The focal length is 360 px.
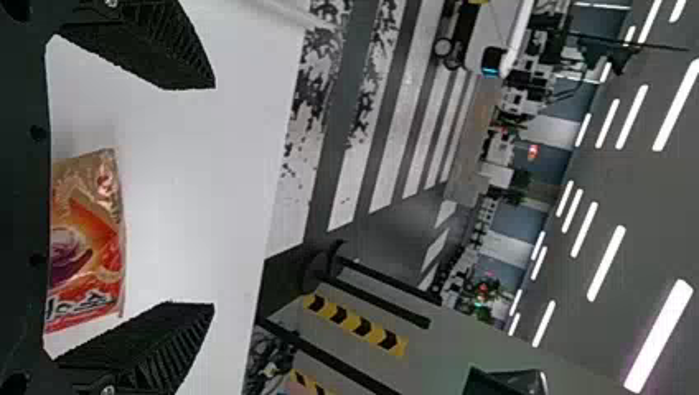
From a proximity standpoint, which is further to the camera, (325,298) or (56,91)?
(325,298)

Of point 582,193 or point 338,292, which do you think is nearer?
point 338,292

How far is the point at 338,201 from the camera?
8.610 ft

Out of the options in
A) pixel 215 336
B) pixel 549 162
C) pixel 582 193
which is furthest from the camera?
pixel 549 162

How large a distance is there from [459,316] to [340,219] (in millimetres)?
1183

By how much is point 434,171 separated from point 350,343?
3300 mm

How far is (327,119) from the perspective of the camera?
6.971 ft

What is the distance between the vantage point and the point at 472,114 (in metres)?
6.152

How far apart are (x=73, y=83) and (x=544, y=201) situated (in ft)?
46.705

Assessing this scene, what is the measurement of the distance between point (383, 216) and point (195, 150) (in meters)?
3.309

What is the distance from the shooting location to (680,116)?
4.644m

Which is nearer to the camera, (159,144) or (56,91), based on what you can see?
(56,91)

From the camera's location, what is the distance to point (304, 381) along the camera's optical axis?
8.741ft

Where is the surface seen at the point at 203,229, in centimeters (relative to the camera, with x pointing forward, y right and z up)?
(47.9, -19.6, -4.6)

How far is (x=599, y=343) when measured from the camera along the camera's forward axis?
455.1 centimetres

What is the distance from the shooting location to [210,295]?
52.9 cm

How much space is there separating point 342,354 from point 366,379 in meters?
0.895

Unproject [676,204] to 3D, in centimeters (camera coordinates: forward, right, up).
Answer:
(386.8, 357.0, -10.1)

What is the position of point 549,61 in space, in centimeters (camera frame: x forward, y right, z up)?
(836.8, 472.0, 317.2)

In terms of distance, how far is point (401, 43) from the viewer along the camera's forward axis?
2716 millimetres

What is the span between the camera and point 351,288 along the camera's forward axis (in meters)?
2.406

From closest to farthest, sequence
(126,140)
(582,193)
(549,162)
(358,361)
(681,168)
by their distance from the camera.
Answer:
(126,140) → (358,361) → (681,168) → (582,193) → (549,162)

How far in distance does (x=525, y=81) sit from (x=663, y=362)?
21.482 ft
